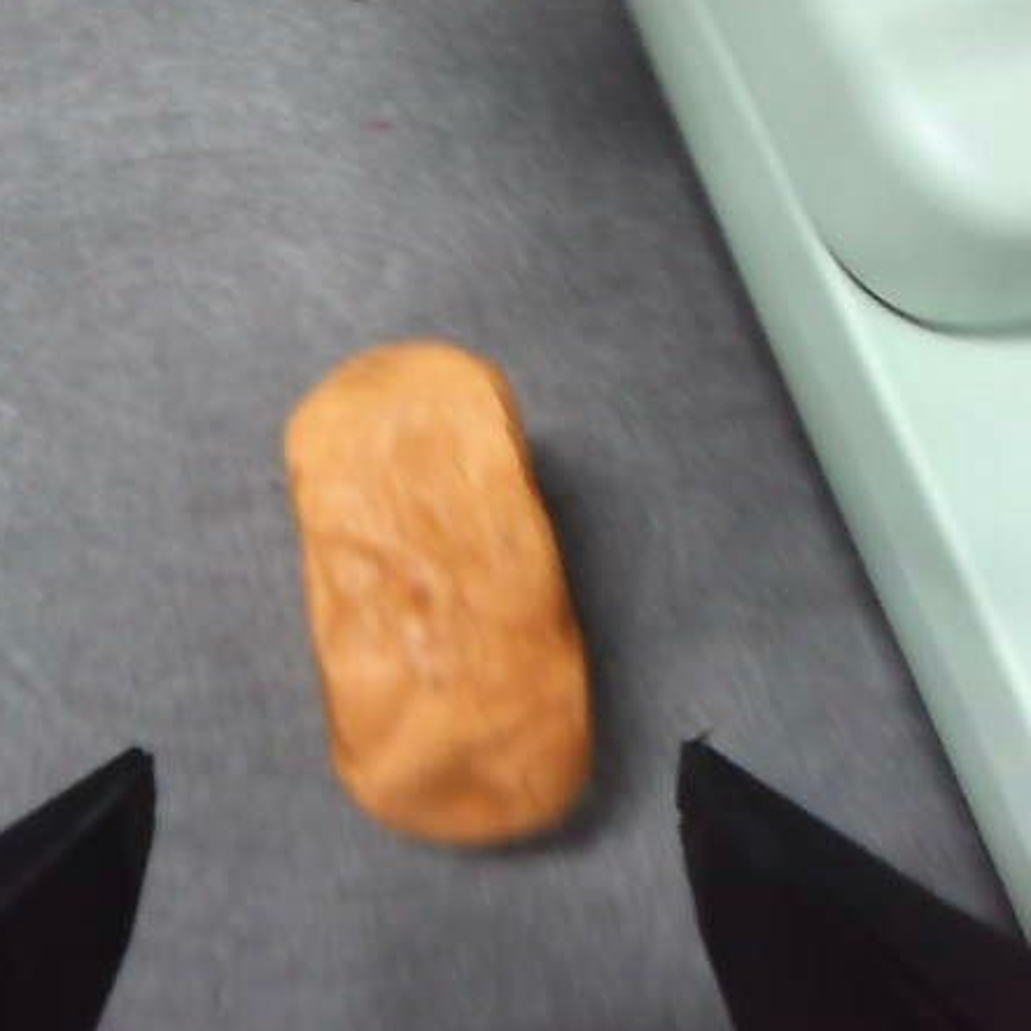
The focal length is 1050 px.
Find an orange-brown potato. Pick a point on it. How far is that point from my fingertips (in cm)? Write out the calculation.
Where the fingertips would meet: pixel (423, 780), depth ~ 12.3 cm
Orange-brown potato: pixel (439, 607), depth ~ 18.2 cm
Forward = object depth - fingertip depth = 18.2 - 12.3 = 5.9 cm
Right of the fingertips ~ 0.3 cm
Down from the fingertips ~ -1.6 cm
Distance = sqrt(forward**2 + right**2 + down**2) = sqrt(5.9**2 + 0.3**2 + (-1.6)**2) = 6.1 cm
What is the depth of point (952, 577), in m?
0.18
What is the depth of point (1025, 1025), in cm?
6.9
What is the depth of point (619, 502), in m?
0.24
